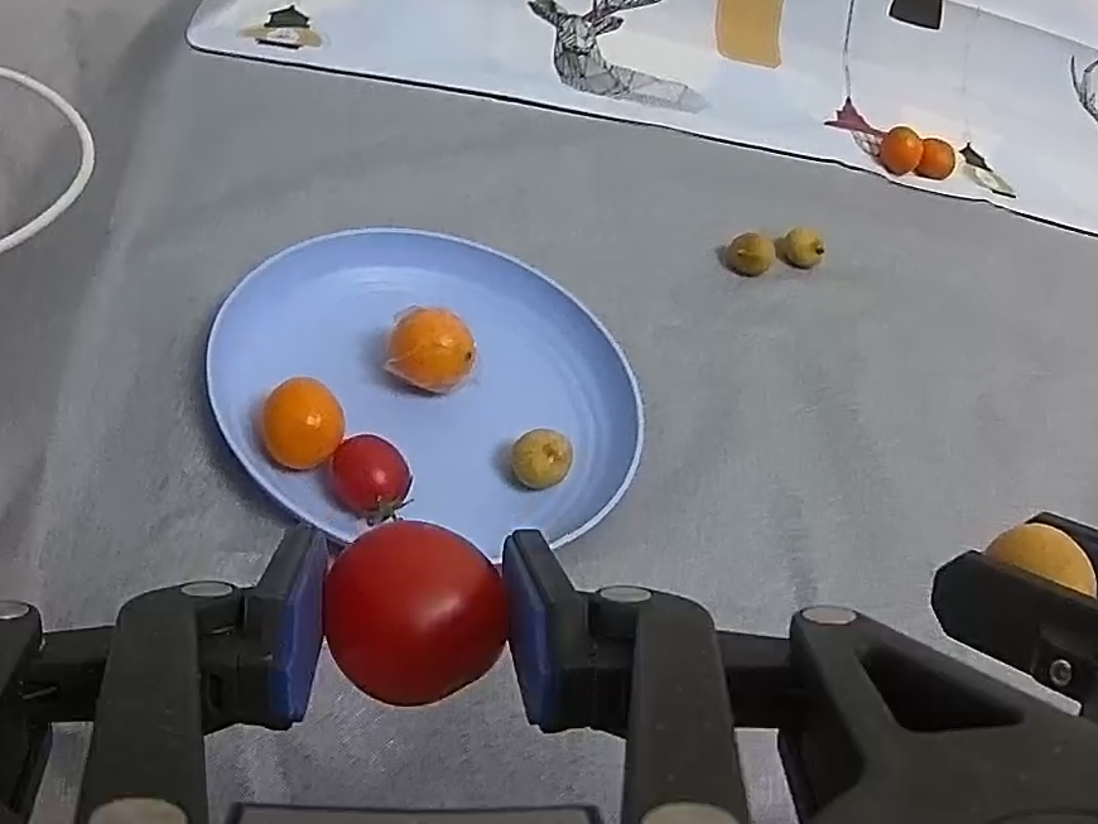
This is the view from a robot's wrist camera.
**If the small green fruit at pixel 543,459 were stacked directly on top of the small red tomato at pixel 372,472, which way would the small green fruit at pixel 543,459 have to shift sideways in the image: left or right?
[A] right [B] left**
[B] left

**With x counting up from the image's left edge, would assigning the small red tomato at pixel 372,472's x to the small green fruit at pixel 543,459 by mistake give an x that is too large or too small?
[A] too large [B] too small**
[B] too small

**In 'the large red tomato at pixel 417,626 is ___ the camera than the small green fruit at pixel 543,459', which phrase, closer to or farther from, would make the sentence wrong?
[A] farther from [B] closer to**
[A] farther from

